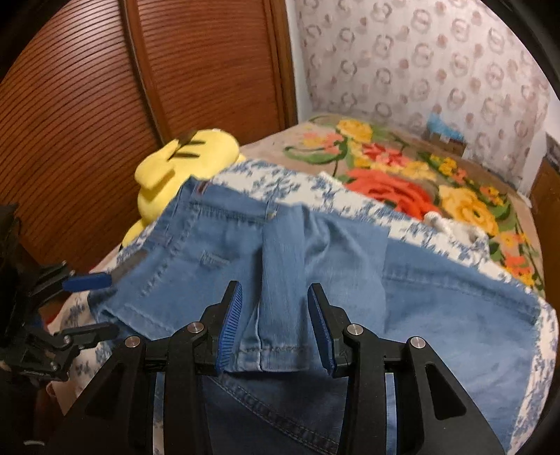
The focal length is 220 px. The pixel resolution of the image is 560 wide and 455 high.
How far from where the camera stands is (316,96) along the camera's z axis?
179.0cm

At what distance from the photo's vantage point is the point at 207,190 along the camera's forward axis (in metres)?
0.24

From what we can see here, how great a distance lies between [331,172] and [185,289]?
2.366 ft

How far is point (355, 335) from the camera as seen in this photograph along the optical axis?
72 mm

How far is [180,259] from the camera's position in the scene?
0.684 feet

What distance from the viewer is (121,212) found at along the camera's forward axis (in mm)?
680

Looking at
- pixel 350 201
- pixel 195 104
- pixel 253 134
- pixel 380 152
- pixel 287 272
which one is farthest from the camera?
pixel 253 134

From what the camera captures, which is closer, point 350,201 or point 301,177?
point 350,201

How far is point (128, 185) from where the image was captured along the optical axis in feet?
2.18

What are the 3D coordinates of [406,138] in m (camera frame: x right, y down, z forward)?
(0.728, -0.513, 0.942)

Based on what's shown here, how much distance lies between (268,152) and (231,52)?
1.667ft

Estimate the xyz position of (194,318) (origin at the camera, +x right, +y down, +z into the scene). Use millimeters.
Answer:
(-61, 67, 149)

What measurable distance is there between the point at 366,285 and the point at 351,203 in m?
0.15

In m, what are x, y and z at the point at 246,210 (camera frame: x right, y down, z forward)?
(-0.029, -0.023, 0.227)

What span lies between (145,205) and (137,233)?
126 millimetres

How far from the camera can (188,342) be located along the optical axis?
67 mm

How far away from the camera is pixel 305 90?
5.924 ft

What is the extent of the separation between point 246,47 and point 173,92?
0.44 metres

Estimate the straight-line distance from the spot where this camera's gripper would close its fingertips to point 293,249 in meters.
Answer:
0.03

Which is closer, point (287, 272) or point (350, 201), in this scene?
point (287, 272)

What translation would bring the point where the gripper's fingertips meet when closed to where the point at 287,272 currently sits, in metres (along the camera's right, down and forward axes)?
(0.008, -0.010, 0.008)

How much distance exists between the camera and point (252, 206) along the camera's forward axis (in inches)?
8.98

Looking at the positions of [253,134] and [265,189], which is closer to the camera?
[265,189]

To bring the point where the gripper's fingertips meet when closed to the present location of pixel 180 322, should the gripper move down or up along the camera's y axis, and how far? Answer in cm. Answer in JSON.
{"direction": "down", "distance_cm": 3.4}

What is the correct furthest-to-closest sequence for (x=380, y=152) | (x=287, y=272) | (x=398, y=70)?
(x=398, y=70) > (x=380, y=152) > (x=287, y=272)

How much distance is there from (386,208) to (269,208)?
158mm

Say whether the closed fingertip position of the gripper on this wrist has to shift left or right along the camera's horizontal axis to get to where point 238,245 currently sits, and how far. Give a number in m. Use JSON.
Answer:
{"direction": "left", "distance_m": 0.035}
